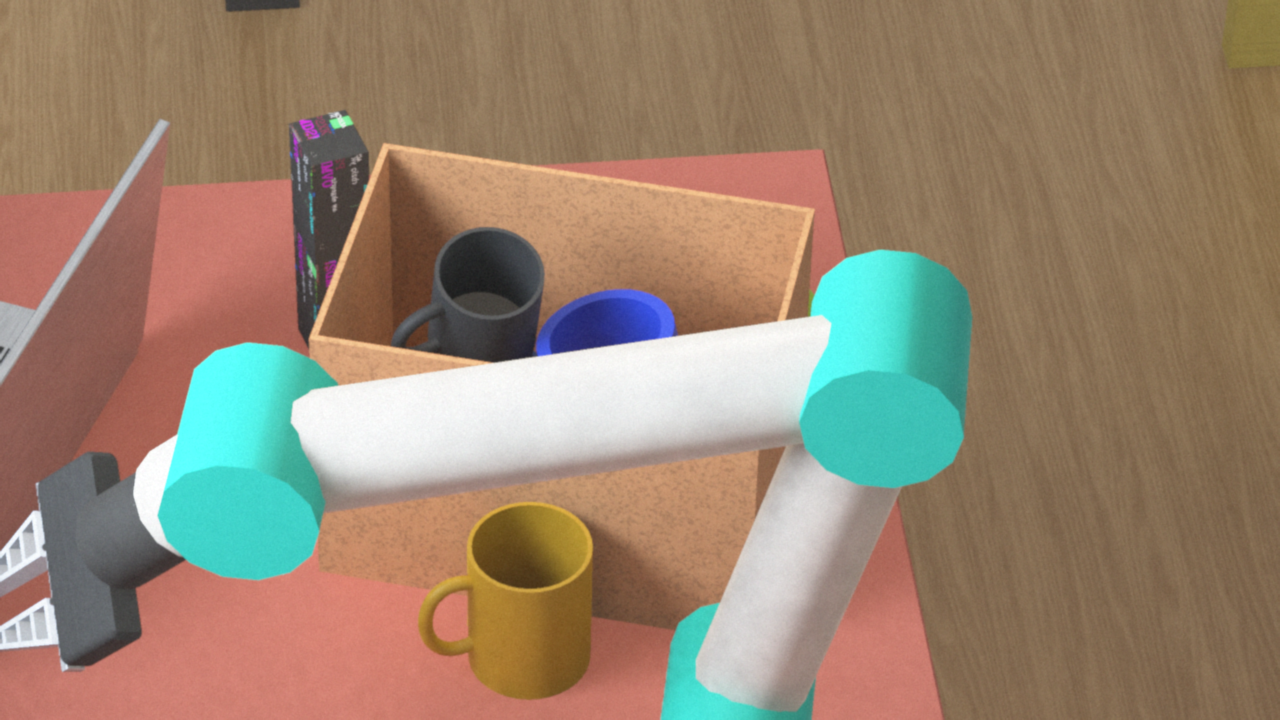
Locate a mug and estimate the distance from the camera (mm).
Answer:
[522,601], 2888 mm

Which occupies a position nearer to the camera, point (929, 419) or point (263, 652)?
point (929, 419)

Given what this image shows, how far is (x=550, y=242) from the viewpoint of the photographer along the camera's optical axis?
10.008 feet

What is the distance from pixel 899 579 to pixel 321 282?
46.0 centimetres

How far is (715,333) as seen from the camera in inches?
97.56

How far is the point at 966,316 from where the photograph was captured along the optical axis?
2491mm

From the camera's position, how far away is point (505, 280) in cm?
297.3

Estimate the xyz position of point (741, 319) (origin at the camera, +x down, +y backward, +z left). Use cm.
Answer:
(-2.8, -306.3, -7.0)

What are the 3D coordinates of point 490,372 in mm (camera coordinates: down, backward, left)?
(7, -2473, 84)

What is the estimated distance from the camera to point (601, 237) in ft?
9.966

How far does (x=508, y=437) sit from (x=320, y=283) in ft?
2.253

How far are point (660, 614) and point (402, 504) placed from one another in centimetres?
19.1

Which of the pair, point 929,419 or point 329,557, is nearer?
point 929,419

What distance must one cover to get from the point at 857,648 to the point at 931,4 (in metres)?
1.757

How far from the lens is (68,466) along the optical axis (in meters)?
2.622

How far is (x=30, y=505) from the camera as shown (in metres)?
3.036

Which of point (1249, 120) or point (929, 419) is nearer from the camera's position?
point (929, 419)

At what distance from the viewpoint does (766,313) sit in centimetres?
305.5
